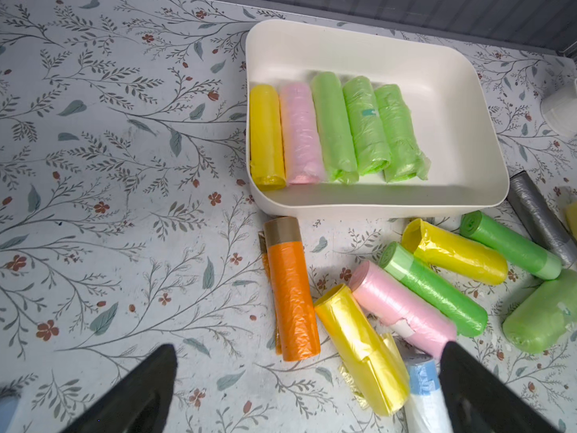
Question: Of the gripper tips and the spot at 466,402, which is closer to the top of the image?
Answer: the gripper tips

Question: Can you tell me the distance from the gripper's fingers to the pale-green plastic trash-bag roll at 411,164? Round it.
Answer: 13 inches

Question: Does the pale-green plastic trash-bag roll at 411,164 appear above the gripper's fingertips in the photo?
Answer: yes

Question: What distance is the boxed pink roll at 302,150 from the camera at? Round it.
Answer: 13 inches

